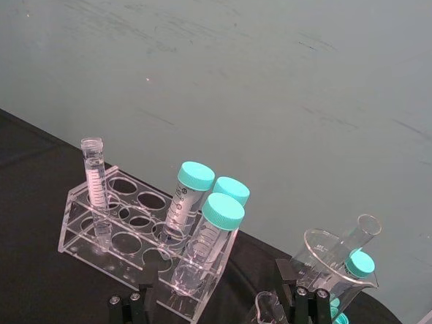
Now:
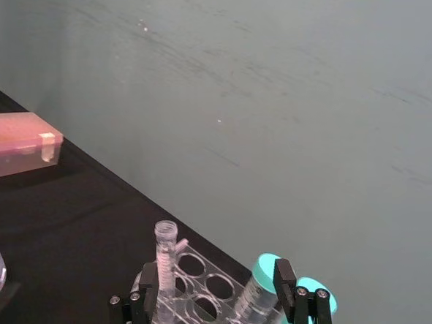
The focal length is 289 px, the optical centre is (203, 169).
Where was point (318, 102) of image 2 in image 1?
[238, 53]
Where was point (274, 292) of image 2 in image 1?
[197, 189]
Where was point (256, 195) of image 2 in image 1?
[190, 150]
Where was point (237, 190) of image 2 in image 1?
[172, 147]
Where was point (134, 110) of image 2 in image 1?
[56, 75]
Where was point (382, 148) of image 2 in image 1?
[295, 91]
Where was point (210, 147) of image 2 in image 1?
[141, 107]
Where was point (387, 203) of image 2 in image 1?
[303, 142]
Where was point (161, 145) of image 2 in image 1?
[91, 109]
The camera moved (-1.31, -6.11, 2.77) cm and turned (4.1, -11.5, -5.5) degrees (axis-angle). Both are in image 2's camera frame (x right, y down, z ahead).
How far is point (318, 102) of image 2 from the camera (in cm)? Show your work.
In image 1: (238, 53)
Lens distortion: small
Without the rotation = (238, 53) rotated by (-4.1, 11.5, 5.5) degrees = (308, 78)
Shift in y = 78 - 102 = -24 px
Pixels from centre = 78 - 169 = -91 px
Depth = (focal length * move down - pixels from centre * move ahead) / shift = (289 * (-6.11) - (-91) * 2.77) / (-24) = (-1765.79 - (-252.07)) / (-24) = -1513.72 / (-24) = 63.1 cm
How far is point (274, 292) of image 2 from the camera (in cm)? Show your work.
In image 1: (197, 189)
Lens distortion: small
Without the rotation = (197, 189) rotated by (-4.1, 11.5, 5.5) degrees = (253, 213)
Shift in y = 213 - 292 = -79 px
Pixels from centre = 213 - 169 = 44 px
Depth = (focal length * move down - pixels from centre * move ahead) / shift = (289 * (-6.11) - 44 * 2.77) / (-79) = (-1765.79 - 121.88) / (-79) = -1887.67 / (-79) = 23.9 cm
